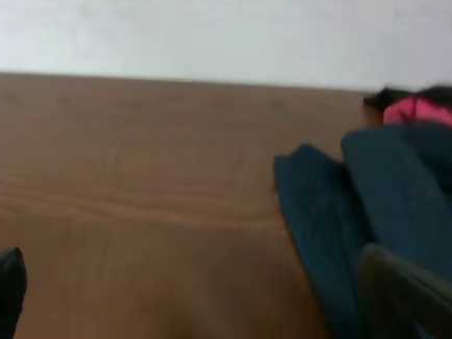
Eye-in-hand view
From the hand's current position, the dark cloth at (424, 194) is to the right.
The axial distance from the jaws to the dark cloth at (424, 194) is 163 mm.
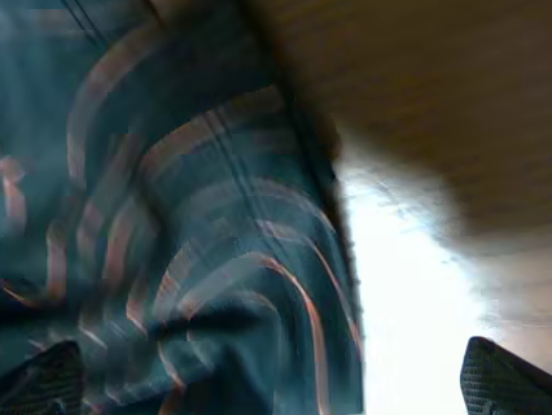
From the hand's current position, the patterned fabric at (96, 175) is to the left.
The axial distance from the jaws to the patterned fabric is 57 mm.
